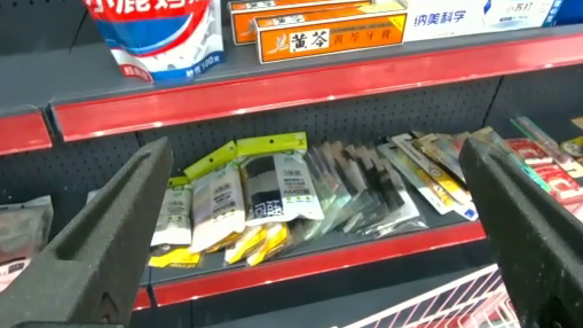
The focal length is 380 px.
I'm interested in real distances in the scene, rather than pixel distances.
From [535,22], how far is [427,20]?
159 millimetres

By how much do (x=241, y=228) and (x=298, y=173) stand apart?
153mm

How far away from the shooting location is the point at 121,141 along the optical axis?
31.19 inches

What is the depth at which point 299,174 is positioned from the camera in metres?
0.738

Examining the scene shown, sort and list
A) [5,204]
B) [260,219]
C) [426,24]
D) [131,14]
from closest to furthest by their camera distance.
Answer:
[131,14], [426,24], [260,219], [5,204]

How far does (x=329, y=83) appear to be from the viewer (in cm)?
44.5

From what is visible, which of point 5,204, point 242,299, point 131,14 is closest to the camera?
point 131,14

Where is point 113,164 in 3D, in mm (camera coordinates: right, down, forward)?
(-388, 1, 820)

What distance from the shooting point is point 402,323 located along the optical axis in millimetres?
950

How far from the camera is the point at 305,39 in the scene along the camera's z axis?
17.27 inches

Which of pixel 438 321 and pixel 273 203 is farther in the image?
pixel 438 321

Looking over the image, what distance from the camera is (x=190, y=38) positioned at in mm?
397

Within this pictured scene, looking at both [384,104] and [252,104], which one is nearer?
[252,104]

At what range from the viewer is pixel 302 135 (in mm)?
814

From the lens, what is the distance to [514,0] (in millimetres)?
472

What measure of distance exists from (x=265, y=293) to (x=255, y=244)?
40.3cm

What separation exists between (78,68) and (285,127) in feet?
1.529

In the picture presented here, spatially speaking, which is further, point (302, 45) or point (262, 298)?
point (262, 298)

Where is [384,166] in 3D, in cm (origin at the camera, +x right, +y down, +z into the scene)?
(20.2, 0.6, 83.8)

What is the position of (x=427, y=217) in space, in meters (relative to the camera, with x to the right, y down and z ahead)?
(0.268, 0.105, 0.757)

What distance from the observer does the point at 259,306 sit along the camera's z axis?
1.022 metres

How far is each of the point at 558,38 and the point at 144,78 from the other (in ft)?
1.697

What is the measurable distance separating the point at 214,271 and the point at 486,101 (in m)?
0.761
